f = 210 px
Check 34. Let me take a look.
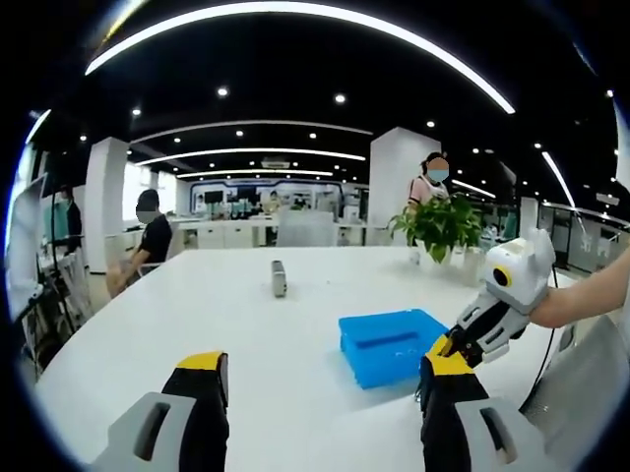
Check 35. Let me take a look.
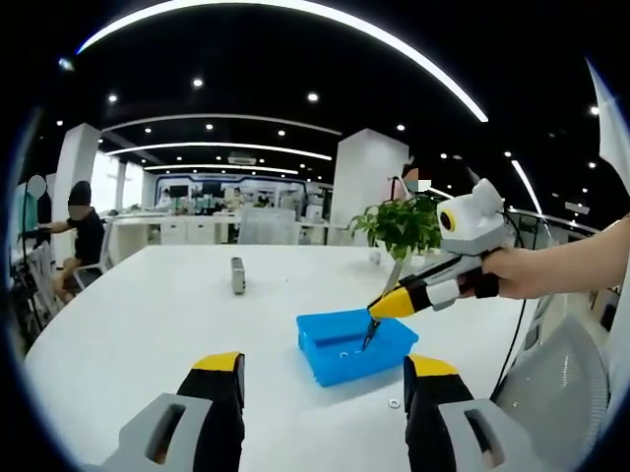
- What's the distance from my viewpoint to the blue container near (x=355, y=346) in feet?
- 1 ft.
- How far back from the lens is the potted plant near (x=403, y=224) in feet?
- 2 ft.
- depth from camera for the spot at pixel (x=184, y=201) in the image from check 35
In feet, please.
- 13 ft.
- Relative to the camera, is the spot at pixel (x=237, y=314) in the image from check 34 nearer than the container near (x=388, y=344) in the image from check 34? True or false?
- False.
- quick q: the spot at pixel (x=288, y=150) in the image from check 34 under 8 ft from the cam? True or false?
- False.
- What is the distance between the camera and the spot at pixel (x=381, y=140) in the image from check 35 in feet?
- 10 ft.
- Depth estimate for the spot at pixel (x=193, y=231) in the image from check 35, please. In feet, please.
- 7 ft.
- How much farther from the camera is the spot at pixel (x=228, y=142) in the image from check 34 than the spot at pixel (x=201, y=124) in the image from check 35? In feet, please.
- 3 ft.
